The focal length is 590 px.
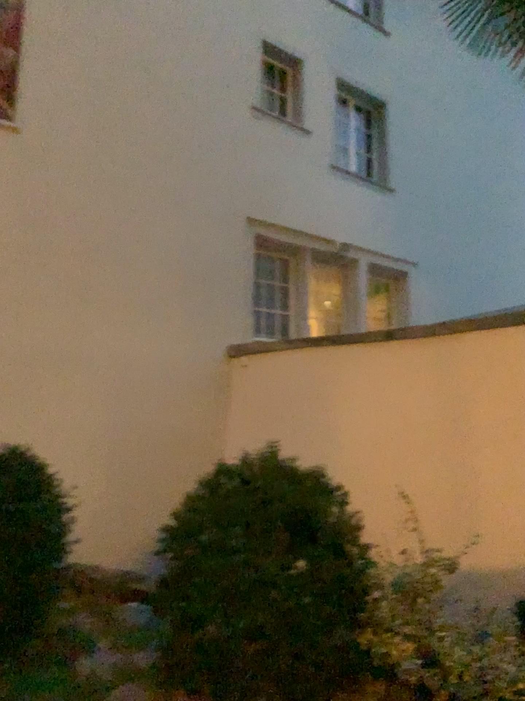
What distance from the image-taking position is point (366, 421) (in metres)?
4.88

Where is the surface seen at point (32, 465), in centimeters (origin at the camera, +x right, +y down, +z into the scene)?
(-108, 58, 277)

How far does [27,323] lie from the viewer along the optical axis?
4.70m

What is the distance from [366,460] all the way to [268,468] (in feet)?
7.68

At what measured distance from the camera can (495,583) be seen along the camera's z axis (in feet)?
13.0

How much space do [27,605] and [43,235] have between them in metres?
3.12

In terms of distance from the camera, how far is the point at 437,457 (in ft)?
14.5

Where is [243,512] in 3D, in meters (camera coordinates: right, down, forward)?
(-0.08, 0.72, 2.49)

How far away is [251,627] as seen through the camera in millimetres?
2244

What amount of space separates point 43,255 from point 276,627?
3.68 m

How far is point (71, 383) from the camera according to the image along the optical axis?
4.89 m

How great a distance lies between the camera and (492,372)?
4281 mm

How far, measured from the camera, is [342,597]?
7.48ft

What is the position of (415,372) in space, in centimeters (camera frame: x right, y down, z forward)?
(123, 23, 467)

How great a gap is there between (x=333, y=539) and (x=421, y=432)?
2.35 metres

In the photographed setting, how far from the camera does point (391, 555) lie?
14.6 ft

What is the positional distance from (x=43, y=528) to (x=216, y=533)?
33.1 inches
